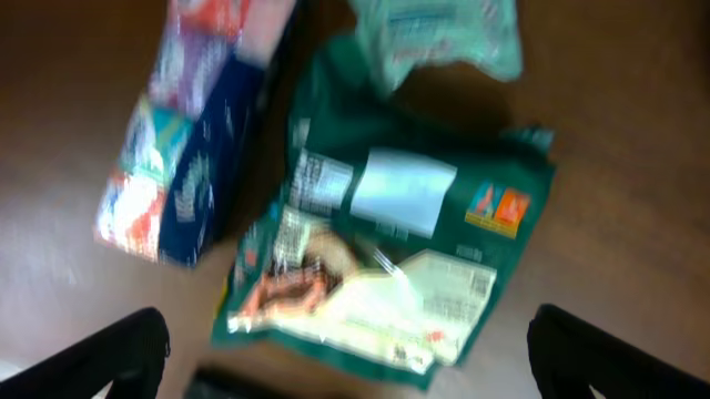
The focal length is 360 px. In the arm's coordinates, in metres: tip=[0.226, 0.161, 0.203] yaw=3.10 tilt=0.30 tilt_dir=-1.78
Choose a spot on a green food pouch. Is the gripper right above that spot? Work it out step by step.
Green food pouch: at (381, 249)
Where the gripper would land: (344, 223)
Error right in the picture ≈ 0.023 m
Error up in the picture ≈ -0.018 m
Picture right, in the arm's axes = (cos(yaw), sin(yaw)) = (cos(3.10), sin(3.10)) = (-0.999, 0.042)
Picture up, in the arm's axes = (-sin(yaw), cos(yaw)) = (-0.042, -0.999)
Move = error right × picture right + error up × picture up = 0.023 × (-0.999, 0.042) + (-0.018) × (-0.042, -0.999) = (-0.022, 0.019) m
Target = tip + move = (0.226, 0.161) + (-0.022, 0.019) = (0.204, 0.180) m
Distance to move = √((-0.022)² + 0.019²) = 0.029 m
Lined up (within 0.02 m)? 0.029 ≥ 0.02, so no
